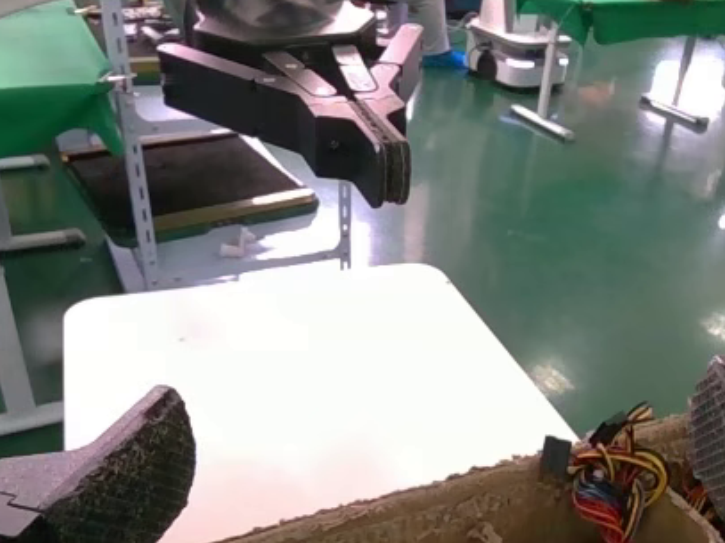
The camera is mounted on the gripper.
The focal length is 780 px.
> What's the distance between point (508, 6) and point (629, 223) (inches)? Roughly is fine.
Looks like 76 in.
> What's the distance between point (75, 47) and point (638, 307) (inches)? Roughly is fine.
Looks like 71 in.
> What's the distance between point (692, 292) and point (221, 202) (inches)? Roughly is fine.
Looks like 63 in.
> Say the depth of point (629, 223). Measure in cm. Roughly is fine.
I'd say 302 cm.
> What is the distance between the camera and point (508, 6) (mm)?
Somewhere near 4431 mm.
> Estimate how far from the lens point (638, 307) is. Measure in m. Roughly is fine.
2.50 m from the camera.
